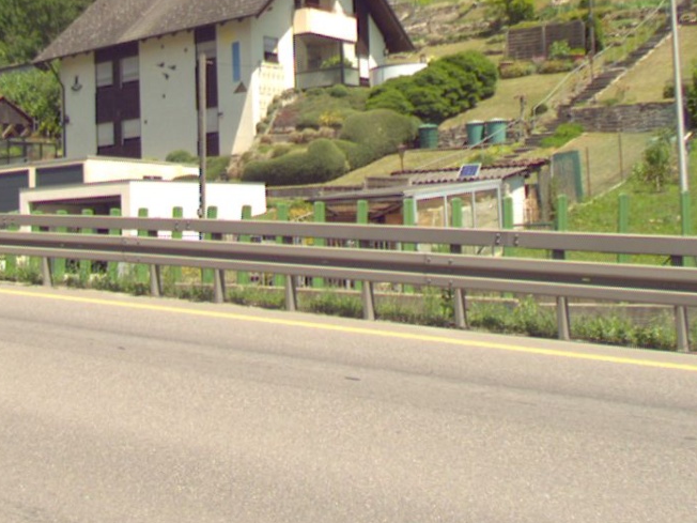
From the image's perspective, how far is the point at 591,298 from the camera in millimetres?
9337

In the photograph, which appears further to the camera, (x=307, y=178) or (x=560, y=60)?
(x=560, y=60)

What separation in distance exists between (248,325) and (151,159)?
37117 millimetres

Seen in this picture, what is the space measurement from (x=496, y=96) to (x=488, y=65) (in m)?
1.40

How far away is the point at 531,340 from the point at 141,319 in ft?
12.4

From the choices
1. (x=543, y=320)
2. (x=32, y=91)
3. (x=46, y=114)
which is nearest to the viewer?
(x=543, y=320)

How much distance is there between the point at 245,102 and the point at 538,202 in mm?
18456

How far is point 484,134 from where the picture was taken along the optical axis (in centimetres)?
4159

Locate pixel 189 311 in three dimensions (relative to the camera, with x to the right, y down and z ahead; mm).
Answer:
(-1700, 523, 11306)

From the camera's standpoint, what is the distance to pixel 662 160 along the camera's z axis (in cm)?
2963

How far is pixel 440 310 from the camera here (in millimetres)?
11347

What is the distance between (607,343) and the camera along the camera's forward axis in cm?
981

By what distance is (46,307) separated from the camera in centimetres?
1158

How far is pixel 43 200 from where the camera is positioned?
31430 mm

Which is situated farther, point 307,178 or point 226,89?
point 226,89

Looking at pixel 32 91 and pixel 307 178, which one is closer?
pixel 307 178

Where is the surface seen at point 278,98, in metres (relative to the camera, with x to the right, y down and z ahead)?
(-2.94, -6.59, 44.33)

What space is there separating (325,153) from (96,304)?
26.4 m

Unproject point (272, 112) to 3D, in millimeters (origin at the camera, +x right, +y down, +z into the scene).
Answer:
(-3170, -5953, 43604)

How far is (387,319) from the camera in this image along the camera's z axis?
10.8 meters

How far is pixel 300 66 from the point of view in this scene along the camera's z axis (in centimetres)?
4887

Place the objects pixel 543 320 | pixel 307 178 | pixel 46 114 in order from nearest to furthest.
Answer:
pixel 543 320 < pixel 307 178 < pixel 46 114

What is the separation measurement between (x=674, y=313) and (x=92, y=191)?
2193 centimetres
